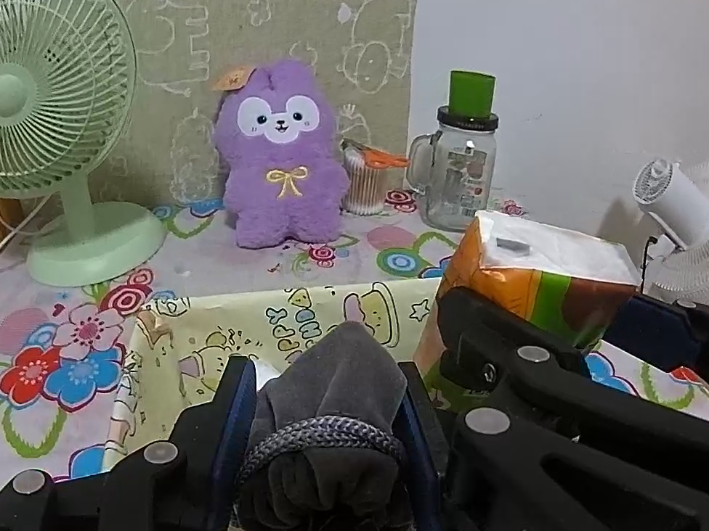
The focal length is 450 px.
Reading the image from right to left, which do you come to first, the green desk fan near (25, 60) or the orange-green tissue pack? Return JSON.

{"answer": "the orange-green tissue pack"}

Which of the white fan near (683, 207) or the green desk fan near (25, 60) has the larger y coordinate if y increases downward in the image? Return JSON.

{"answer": "the white fan"}

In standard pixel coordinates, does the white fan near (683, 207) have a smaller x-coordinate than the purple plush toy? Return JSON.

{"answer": "no"}

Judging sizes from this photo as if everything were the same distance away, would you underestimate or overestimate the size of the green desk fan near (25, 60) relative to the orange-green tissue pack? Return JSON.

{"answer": "underestimate"}

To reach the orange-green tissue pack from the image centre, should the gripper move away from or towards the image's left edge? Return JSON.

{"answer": "away from"}

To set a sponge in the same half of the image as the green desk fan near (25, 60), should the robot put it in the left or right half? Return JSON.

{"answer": "left"}

